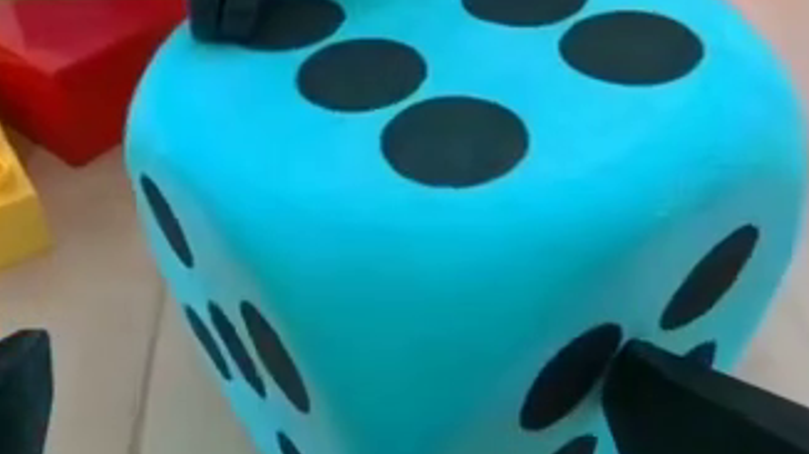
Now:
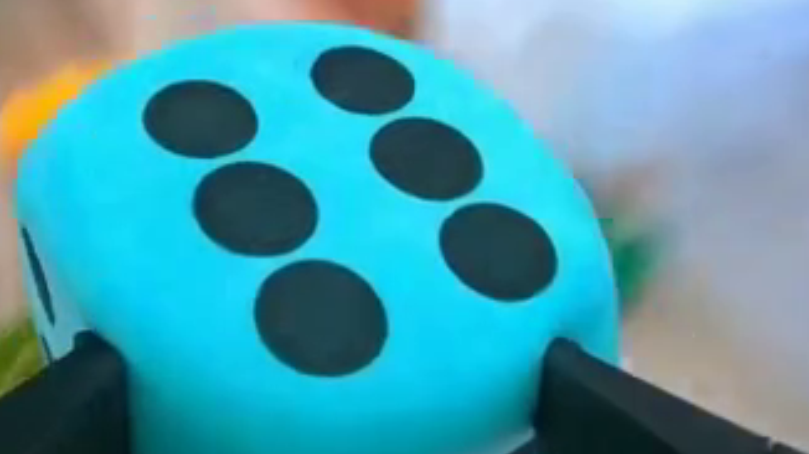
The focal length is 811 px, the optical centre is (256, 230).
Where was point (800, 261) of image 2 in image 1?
out of view
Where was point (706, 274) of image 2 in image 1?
out of view
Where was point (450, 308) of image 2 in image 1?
moved
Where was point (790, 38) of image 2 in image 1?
out of view
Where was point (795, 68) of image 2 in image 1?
out of view
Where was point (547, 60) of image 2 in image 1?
out of view
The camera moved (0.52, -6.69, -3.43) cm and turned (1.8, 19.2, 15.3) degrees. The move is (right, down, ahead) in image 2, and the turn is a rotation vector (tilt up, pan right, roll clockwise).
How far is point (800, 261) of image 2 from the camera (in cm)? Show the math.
Match in image 1: out of view, so can't triangulate
Estimated depth ≈ 29.6 cm
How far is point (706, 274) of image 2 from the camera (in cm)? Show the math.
Match in image 1: out of view, so can't triangulate
Estimated depth ≈ 29.2 cm
